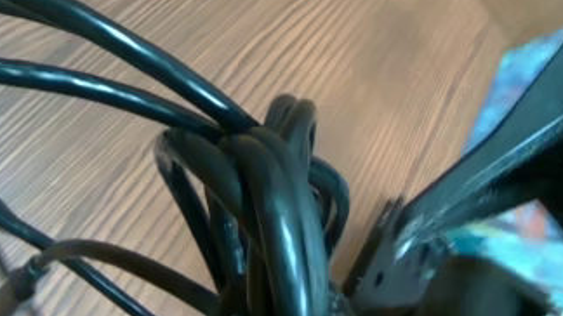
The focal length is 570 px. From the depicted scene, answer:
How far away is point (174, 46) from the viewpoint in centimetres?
45.5

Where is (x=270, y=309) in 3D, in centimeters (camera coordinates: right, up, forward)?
(-0.1, -2.1, 8.0)

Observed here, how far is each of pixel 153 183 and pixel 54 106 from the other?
0.086 meters

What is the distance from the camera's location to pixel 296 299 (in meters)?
0.077

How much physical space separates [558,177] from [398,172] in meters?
0.386

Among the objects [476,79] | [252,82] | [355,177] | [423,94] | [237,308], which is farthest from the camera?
[476,79]

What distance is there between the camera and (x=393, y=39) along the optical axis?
637 mm

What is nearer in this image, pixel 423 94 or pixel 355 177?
pixel 355 177

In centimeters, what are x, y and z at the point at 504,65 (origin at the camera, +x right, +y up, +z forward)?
(34.1, 14.2, 84.4)

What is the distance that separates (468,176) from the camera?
14.9cm

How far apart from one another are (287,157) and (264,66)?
425 millimetres

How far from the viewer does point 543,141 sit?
16.0 cm

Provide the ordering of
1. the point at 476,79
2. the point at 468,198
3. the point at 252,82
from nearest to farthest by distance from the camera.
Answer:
the point at 468,198
the point at 252,82
the point at 476,79

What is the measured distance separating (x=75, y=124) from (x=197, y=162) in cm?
32.4

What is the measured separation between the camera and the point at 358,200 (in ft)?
1.746

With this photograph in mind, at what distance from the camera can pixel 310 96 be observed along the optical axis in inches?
20.91

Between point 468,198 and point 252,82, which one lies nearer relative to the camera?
point 468,198

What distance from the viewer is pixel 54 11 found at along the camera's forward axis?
0.333ft

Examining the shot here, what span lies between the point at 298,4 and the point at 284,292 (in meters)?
0.509

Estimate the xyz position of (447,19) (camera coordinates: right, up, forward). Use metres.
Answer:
(0.217, 0.181, 0.721)

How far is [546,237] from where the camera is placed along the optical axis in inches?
39.85

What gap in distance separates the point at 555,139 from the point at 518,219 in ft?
3.071

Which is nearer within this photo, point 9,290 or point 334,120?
point 9,290
